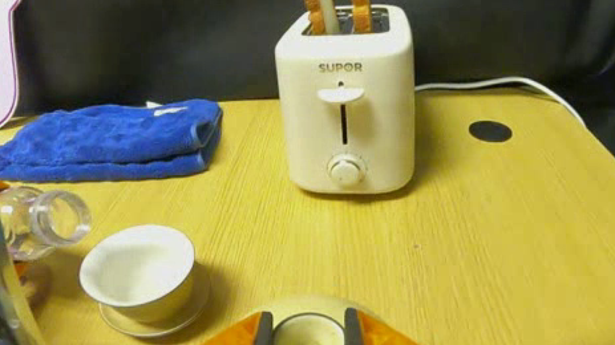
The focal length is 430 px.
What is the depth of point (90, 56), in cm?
65.1
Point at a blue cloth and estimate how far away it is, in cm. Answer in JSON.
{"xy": [106, 142], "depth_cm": 52.3}
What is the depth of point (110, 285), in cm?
26.7
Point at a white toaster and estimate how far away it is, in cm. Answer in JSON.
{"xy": [343, 72], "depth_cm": 34.5}
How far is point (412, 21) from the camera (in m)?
0.551
